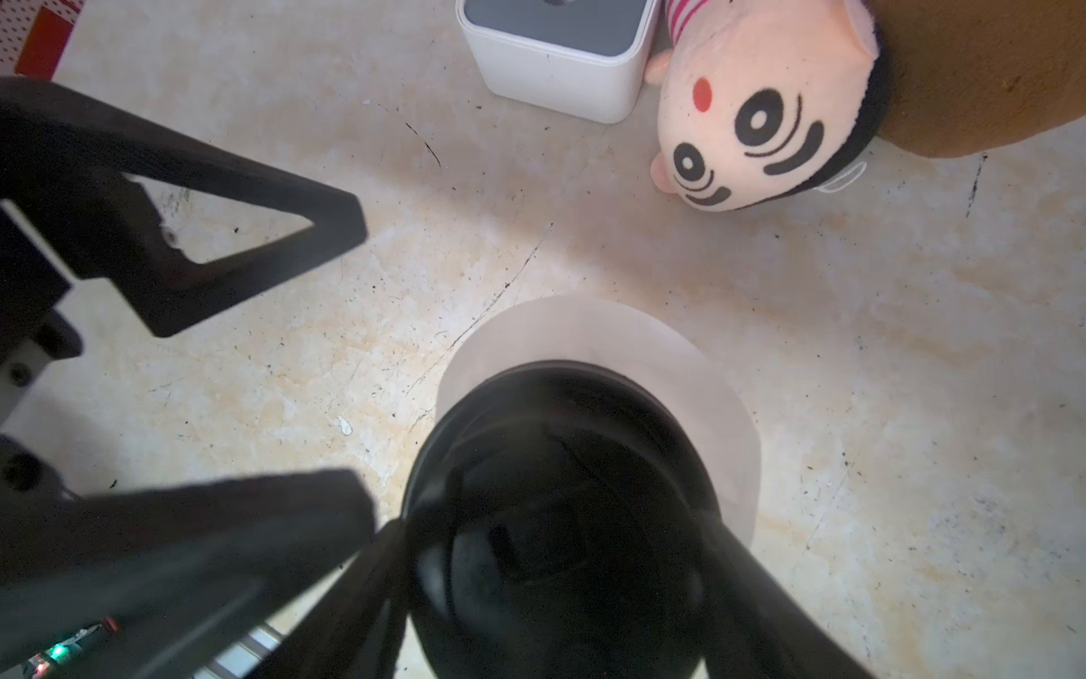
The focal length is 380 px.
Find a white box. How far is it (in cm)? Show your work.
Location: (582, 81)
Edges: (475, 61), (645, 61)
Size in pixels = 645 - 475 = 170 px
Physical size ≈ 11.6 cm
Distance from the camera = focal length · physical size / size in pixels = 380 · 11.6 / 170 = 25.9 cm
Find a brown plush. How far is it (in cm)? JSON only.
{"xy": [990, 60], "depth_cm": 18.3}
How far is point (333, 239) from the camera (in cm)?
12.8
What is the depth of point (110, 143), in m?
0.097
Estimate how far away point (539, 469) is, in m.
0.085
